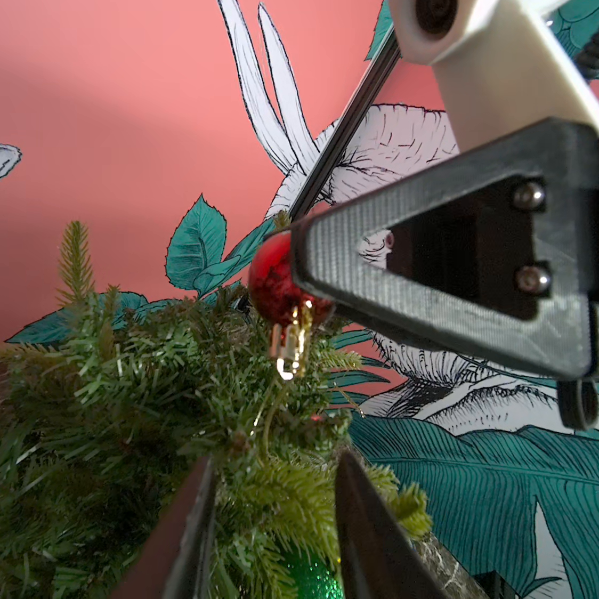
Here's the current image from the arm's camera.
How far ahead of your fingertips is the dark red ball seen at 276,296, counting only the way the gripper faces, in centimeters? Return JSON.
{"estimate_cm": 2.3}

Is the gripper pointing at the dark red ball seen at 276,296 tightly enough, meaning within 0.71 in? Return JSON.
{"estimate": false}

